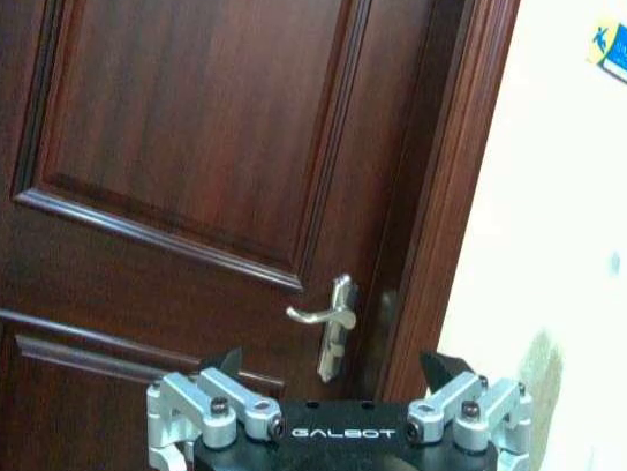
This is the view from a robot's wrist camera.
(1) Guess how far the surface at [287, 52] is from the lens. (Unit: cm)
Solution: 58.1 centimetres.
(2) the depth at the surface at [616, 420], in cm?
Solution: 67.9 centimetres.
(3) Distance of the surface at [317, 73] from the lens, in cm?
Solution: 59.4 centimetres.
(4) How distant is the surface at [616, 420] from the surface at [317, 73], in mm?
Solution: 709 millimetres.
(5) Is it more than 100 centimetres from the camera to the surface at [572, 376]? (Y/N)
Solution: N.
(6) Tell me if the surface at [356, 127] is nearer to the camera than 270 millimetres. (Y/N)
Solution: N.
